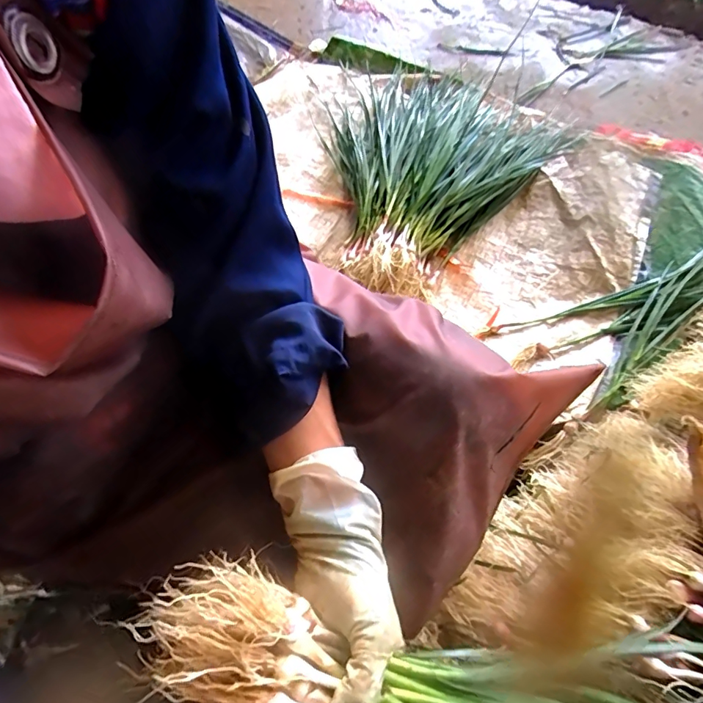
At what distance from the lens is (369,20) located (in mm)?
1128

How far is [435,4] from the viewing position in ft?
3.757

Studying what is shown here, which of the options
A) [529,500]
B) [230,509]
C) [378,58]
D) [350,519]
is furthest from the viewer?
[378,58]

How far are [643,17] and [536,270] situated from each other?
0.835 metres

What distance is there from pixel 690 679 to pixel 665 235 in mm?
707

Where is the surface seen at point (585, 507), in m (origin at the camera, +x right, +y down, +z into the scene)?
(0.261, 0.174, 0.517)

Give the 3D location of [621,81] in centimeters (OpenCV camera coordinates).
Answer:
(62.3, -62.3, 106.9)

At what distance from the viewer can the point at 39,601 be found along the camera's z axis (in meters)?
0.639

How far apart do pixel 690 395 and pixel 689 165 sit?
0.564 m

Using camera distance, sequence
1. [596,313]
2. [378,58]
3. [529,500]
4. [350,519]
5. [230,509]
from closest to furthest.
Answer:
[350,519], [230,509], [529,500], [596,313], [378,58]

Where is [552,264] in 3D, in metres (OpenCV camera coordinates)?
(0.361, -0.156, 0.831)

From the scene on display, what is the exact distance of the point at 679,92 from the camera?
1.047m

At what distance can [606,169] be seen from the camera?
2.778 ft

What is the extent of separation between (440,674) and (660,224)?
831 mm

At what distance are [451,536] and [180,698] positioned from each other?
0.194m

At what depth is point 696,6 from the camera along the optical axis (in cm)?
112.0

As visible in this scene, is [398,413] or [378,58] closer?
[398,413]

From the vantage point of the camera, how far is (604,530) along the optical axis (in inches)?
17.80

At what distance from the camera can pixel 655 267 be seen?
795mm

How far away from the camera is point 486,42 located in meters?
1.062

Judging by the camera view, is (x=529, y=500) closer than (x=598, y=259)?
Yes

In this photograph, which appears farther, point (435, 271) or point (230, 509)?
point (435, 271)

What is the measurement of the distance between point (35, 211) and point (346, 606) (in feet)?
0.875
